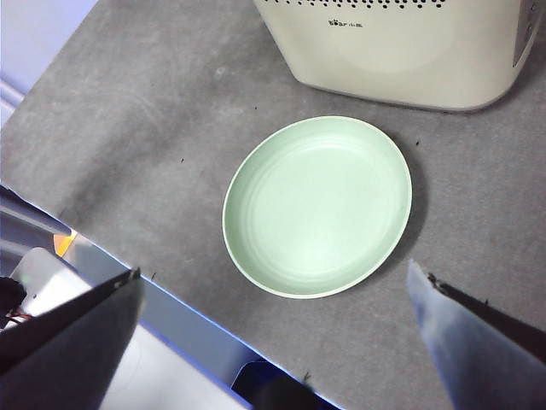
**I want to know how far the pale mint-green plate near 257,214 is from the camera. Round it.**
approx. 43 cm

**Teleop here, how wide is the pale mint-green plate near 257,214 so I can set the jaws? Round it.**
approx. 20 cm

